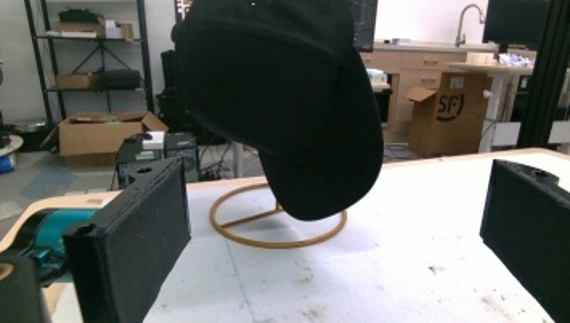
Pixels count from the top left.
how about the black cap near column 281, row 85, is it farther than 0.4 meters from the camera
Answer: No
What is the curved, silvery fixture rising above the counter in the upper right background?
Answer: A faucet
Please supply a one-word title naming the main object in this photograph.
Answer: Cap
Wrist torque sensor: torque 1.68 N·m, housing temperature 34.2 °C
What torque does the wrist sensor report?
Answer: 1.68 N·m
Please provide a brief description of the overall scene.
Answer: A black cap rests on a stand with a ring-shaped, golden-brown base on a white work surface, between two black gripper fingers. Behind it is a room containing shelves, cardboard boxes and a counter with drawers.
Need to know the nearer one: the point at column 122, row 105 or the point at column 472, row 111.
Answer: point at column 472, row 111
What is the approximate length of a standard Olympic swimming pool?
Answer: A standard Olympic swimming pool is 50 metres long.
